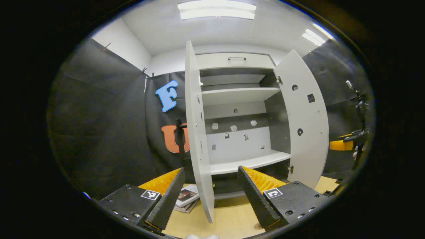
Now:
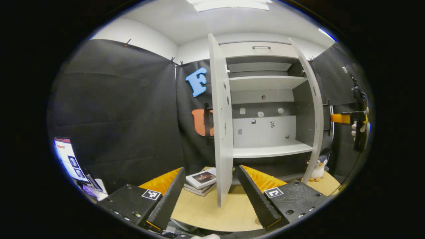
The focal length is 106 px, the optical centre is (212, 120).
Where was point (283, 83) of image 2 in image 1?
[255, 95]
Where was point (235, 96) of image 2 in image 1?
[207, 110]
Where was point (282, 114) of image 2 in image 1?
[255, 126]
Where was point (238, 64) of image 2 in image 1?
[211, 76]
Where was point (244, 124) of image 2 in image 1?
[217, 139]
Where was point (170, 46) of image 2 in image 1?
[144, 56]
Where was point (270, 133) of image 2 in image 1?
[244, 146]
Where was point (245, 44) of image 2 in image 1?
[220, 55]
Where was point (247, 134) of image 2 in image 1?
[222, 149]
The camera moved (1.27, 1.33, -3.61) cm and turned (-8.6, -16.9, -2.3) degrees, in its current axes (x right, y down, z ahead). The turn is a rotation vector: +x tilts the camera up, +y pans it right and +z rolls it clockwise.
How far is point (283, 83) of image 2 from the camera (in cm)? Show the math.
Same point in image 1: (255, 95)
Lens distortion: too large to triangulate
Depth by eye ≈ 51.2 cm
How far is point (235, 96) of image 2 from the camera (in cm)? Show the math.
Same point in image 1: (207, 110)
Lens distortion: too large to triangulate
Depth by eye ≈ 73.4 cm
